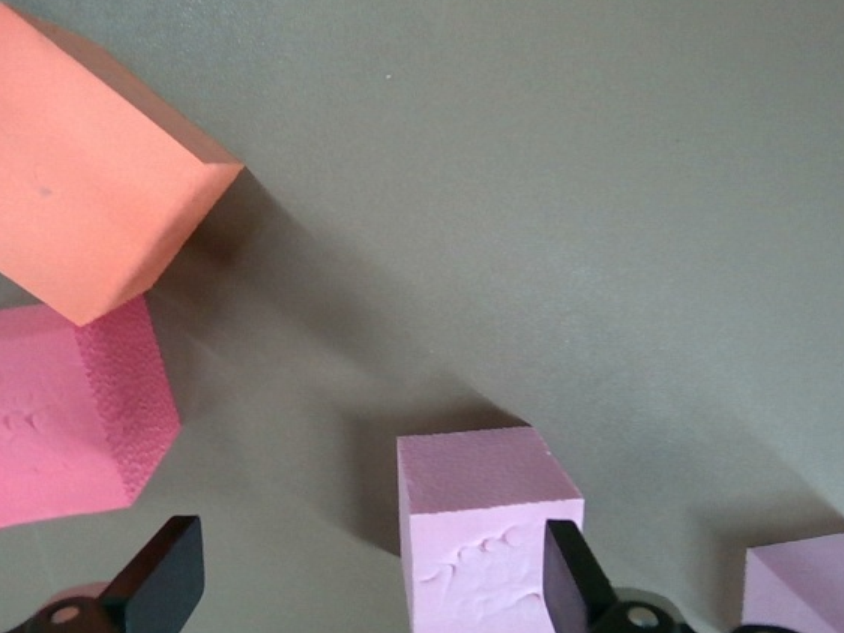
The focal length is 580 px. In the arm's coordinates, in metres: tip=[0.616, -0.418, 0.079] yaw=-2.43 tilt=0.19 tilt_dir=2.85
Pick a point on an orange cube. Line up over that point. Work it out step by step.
Orange cube: pixel (66, 174)
Where the gripper would land: (363, 428)
Offset right in the image ≈ -0.077 m
Offset up in the image ≈ 0.105 m
Image right, in the arm's axes = (cos(yaw), sin(yaw)) = (cos(-2.43), sin(-2.43)) = (-0.757, -0.653)
Image up, in the arm's axes = (-sin(yaw), cos(yaw)) = (0.653, -0.757)
Move = offset right × image right + offset up × image up = -0.077 × (-0.757, -0.653) + 0.105 × (0.653, -0.757) = (0.127, -0.029) m
Goal = tip + move = (0.616, -0.418) + (0.127, -0.029) = (0.743, -0.447) m
Distance to move = √(0.127² + (-0.029)²) = 0.130 m
Lined up to begin with (within 0.02 m)? 0.130 ≥ 0.02, so no
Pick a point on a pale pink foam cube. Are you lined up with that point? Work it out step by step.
Pale pink foam cube: pixel (480, 491)
Where the gripper would land: (363, 428)
Offset right in the image ≈ 0.040 m
Offset up in the image ≈ -0.007 m
Image right, in the arm's axes = (cos(yaw), sin(yaw)) = (cos(-2.43), sin(-2.43)) = (-0.757, -0.653)
Image up, in the arm's axes = (-sin(yaw), cos(yaw)) = (0.653, -0.757)
Move = offset right × image right + offset up × image up = 0.040 × (-0.757, -0.653) + (-0.007) × (0.653, -0.757) = (-0.035, -0.021) m
Goal = tip + move = (0.616, -0.418) + (-0.035, -0.021) = (0.581, -0.439) m
Distance to move = √((-0.035)² + (-0.021)²) = 0.041 m
Lined up (within 0.02 m)? 0.041 ≥ 0.02, so no
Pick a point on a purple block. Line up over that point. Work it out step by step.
Purple block: pixel (816, 587)
Where the gripper would land: (363, 428)
Offset right in the image ≈ 0.197 m
Offset up in the image ≈ -0.076 m
Image right, in the arm's axes = (cos(yaw), sin(yaw)) = (cos(-2.43), sin(-2.43)) = (-0.757, -0.653)
Image up, in the arm's axes = (-sin(yaw), cos(yaw)) = (0.653, -0.757)
Move = offset right × image right + offset up × image up = 0.197 × (-0.757, -0.653) + (-0.076) × (0.653, -0.757) = (-0.199, -0.071) m
Goal = tip + move = (0.616, -0.418) + (-0.199, -0.071) = (0.417, -0.489) m
Distance to move = √((-0.199)² + (-0.071)²) = 0.211 m
Lined up to begin with (within 0.02 m)? 0.211 ≥ 0.02, so no
